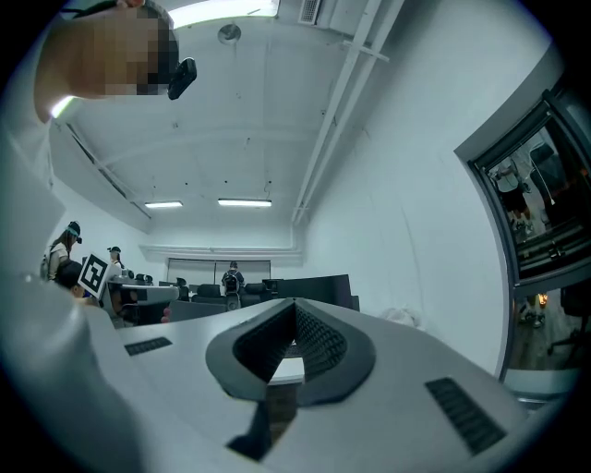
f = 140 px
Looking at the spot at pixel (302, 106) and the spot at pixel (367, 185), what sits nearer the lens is the spot at pixel (367, 185).
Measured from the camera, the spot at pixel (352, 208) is 1.75 m away.
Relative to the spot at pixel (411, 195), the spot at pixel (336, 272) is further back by 1.30 m.
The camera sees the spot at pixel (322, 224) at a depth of 2.82 m.
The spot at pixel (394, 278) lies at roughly 1.04 m from the camera.
